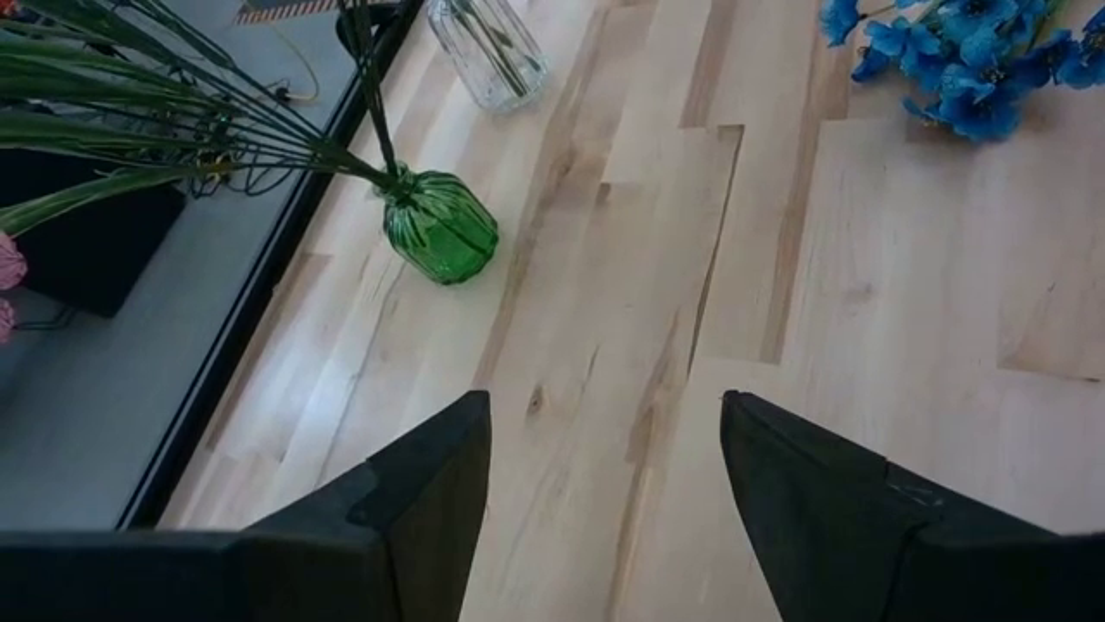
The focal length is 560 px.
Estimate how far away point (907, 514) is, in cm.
6.1
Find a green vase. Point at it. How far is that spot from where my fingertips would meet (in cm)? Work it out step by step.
Where the fingertips would meet: at (609, 413), depth ~ 11.0 cm
Green vase: at (439, 223), depth ~ 36.2 cm
Ahead = object depth - fingertip depth = 36.2 - 11.0 = 25.2 cm
Right of the fingertips ~ -8.6 cm
Down from the fingertips ~ -7.9 cm
Distance = sqrt(ahead**2 + right**2 + down**2) = sqrt(25.2**2 + (-8.6)**2 + (-7.9)**2) = 27.8 cm
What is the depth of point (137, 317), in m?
2.168
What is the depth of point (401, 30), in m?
0.559
